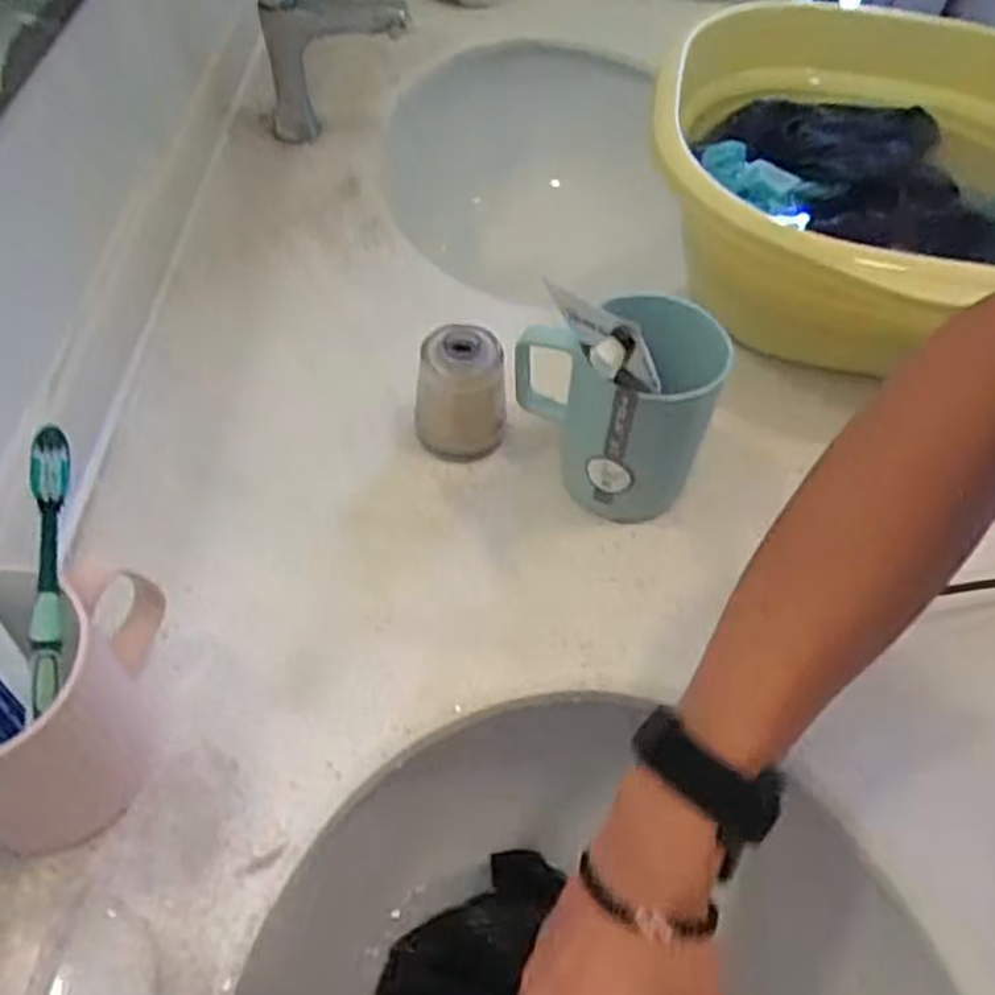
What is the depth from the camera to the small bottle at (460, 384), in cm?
51.5
